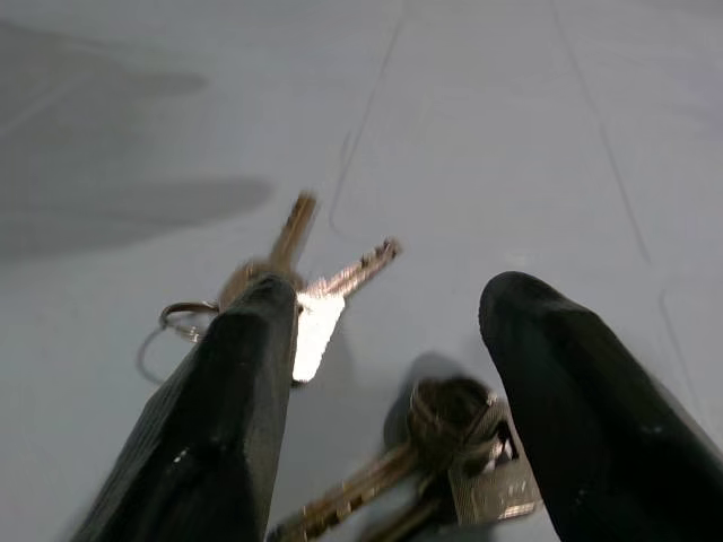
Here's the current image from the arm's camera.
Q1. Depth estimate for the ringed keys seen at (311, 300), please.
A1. Roughly 120 mm.

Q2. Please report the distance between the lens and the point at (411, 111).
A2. Roughly 189 mm.

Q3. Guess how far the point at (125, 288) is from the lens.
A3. Roughly 115 mm.

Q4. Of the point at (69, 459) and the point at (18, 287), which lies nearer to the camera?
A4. The point at (69, 459).

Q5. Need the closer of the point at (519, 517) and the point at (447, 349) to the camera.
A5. The point at (519, 517).

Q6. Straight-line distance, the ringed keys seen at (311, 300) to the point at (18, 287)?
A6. Roughly 72 mm.

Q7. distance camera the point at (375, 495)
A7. Roughly 93 mm.

